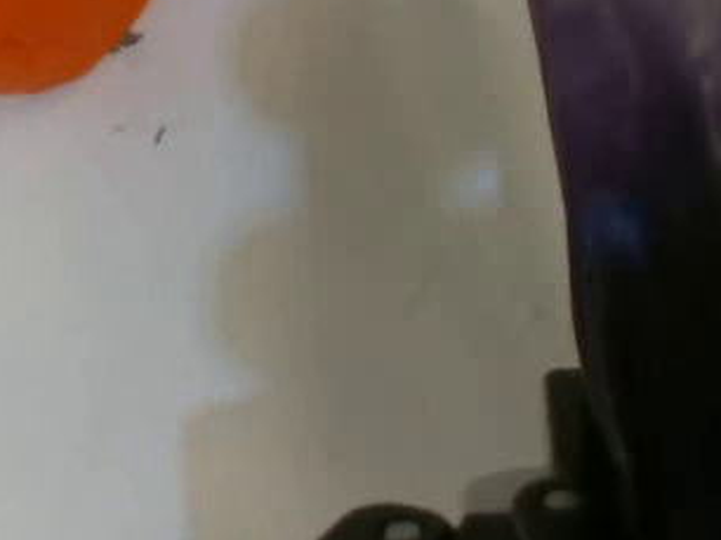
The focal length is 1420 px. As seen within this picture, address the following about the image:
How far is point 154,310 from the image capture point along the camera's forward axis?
0.843 feet

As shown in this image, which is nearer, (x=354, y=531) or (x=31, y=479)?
(x=354, y=531)

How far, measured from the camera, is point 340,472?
25.1 centimetres

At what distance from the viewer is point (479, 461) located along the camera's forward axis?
246mm

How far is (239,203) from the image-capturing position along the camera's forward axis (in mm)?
253

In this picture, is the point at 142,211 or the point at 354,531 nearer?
the point at 354,531

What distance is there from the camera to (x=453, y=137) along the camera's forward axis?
0.244 m

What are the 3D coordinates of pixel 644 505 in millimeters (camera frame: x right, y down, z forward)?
(29, 24, 145)

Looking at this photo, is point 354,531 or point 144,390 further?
point 144,390

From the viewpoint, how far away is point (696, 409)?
0.146m

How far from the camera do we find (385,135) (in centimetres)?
24.7

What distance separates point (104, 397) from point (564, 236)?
8.7 cm

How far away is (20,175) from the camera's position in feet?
0.858

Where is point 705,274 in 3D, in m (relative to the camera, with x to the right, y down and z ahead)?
(0.036, 0.001, 0.148)

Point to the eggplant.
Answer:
(691, 277)

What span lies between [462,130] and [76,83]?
0.071 metres
